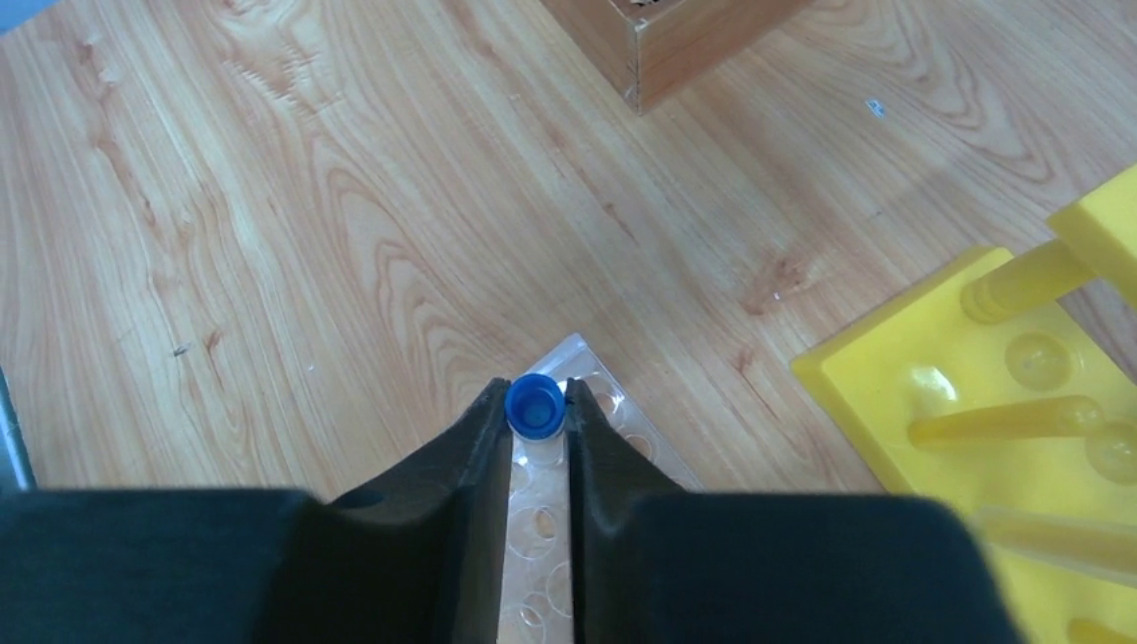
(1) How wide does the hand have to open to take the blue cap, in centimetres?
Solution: 1.3 centimetres
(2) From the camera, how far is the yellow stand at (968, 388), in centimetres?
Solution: 17.6 centimetres
